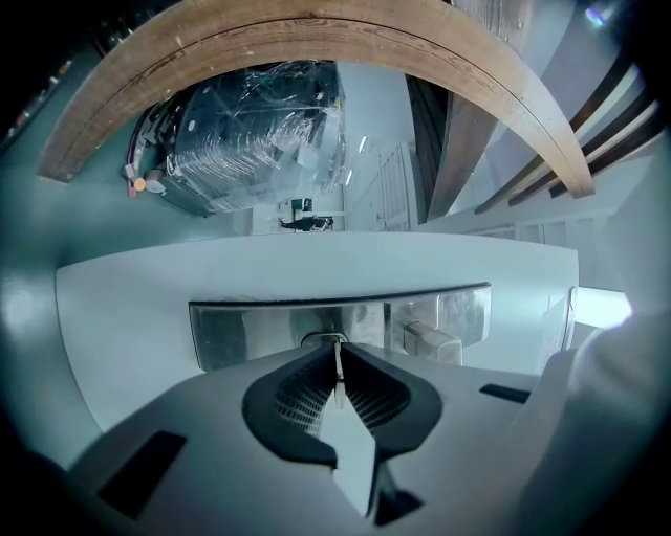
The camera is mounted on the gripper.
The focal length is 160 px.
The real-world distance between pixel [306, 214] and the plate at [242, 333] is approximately four hundred thirty-four centimetres.
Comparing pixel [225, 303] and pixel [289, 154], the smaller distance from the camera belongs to pixel [225, 303].
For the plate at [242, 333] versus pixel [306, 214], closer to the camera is the plate at [242, 333].
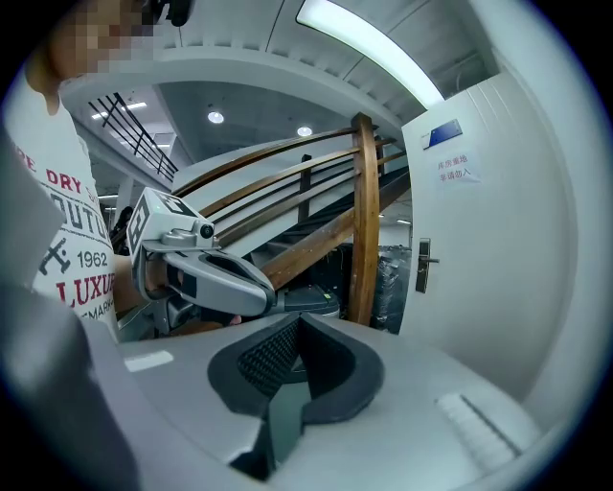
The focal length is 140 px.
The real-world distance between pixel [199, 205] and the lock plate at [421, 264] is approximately two hundred eighty-two centimetres.
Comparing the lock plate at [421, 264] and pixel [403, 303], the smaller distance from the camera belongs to the lock plate at [421, 264].
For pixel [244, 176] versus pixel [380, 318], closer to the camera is pixel [380, 318].
